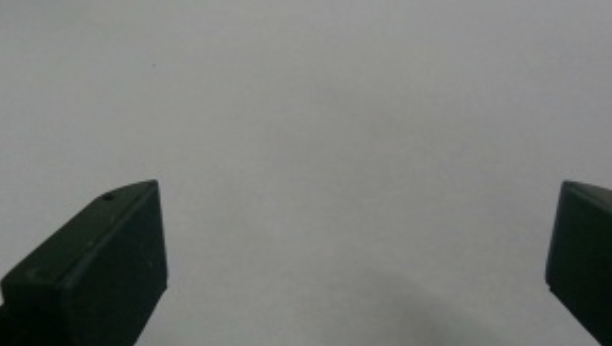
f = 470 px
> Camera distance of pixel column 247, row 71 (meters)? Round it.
Around 0.19 m.
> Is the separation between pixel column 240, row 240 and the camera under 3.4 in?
no
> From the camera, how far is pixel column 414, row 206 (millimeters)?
Close to 153 mm.
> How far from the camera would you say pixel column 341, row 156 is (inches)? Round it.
About 7 in from the camera.
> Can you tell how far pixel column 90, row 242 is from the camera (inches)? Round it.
3 in.
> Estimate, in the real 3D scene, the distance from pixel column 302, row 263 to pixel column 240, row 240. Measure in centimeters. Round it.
2 cm
